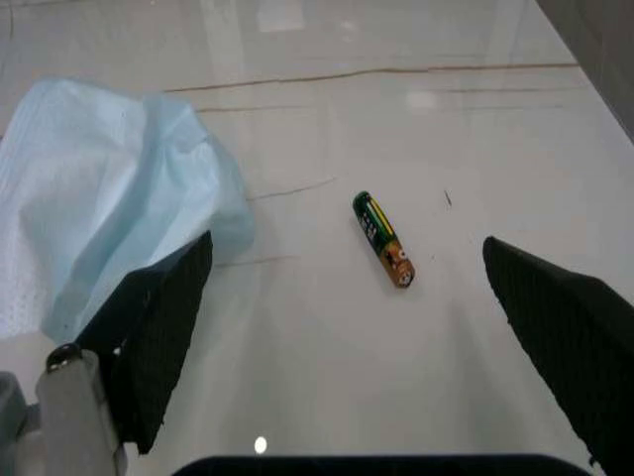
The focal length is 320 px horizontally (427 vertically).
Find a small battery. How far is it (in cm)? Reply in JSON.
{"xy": [384, 239], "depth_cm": 14.7}
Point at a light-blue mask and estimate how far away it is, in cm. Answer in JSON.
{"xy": [89, 228], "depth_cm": 11.4}
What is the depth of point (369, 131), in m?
0.210
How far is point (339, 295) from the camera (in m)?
0.140
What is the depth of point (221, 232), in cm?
14.4
